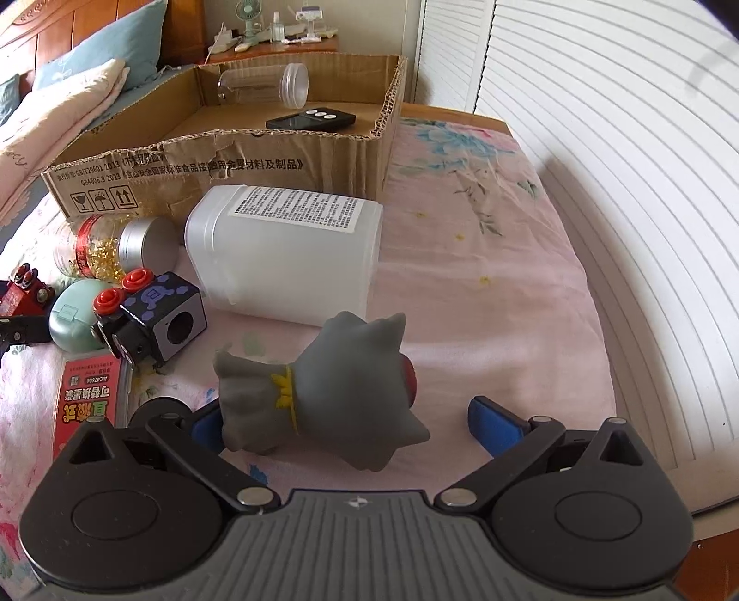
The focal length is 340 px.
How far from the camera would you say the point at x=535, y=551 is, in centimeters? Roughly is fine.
4 centimeters
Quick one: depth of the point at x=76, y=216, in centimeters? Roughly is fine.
19 centimeters
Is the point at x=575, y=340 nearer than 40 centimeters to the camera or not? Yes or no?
yes
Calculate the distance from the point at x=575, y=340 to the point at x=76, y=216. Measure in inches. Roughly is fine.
14 inches
